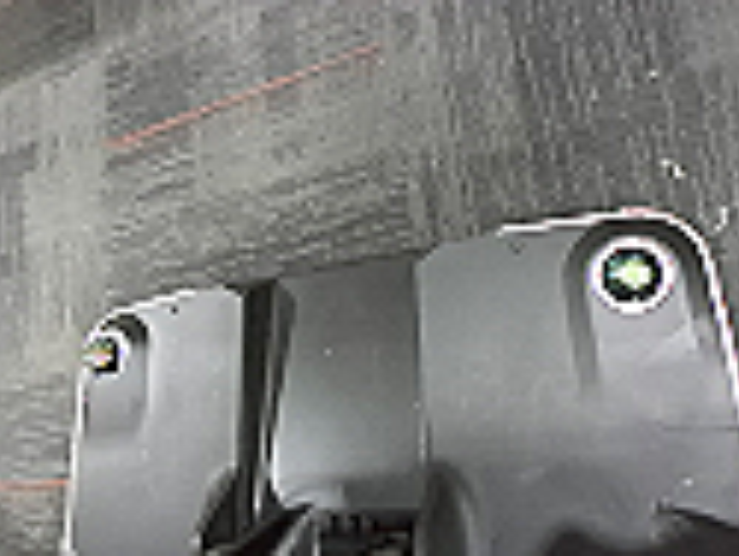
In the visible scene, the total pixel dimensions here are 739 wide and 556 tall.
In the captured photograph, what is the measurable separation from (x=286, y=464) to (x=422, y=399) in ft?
0.553

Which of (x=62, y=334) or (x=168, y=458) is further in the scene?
(x=62, y=334)

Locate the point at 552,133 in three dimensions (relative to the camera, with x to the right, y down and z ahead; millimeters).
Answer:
(244, -192, 670)

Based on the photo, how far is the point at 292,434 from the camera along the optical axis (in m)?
0.515

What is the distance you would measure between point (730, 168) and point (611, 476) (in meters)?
0.434

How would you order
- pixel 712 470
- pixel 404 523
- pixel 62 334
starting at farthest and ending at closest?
pixel 62 334
pixel 404 523
pixel 712 470

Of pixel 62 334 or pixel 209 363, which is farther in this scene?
pixel 62 334

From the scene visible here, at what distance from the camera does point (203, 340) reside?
55.0cm

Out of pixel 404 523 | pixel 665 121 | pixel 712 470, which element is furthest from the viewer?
pixel 665 121

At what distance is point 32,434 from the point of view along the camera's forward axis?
103.1 cm

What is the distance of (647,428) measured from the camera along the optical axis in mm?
351

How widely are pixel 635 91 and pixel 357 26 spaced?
1.394 feet

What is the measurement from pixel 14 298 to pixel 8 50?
1.784ft

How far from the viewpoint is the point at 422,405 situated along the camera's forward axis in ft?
1.412

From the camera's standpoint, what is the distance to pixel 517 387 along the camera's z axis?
39.8 centimetres

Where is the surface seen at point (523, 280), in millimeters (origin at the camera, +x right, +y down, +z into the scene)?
(126, 2, 414)

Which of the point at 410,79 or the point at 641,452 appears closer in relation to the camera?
the point at 641,452

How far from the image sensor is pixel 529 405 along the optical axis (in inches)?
15.40

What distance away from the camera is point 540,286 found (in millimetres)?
406

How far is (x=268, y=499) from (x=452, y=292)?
27.3 cm

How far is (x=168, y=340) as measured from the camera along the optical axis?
1.875 feet

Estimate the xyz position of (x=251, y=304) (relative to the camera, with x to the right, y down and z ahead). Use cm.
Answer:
(-12.2, 2.8, 54.7)

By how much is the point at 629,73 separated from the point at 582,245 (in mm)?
373
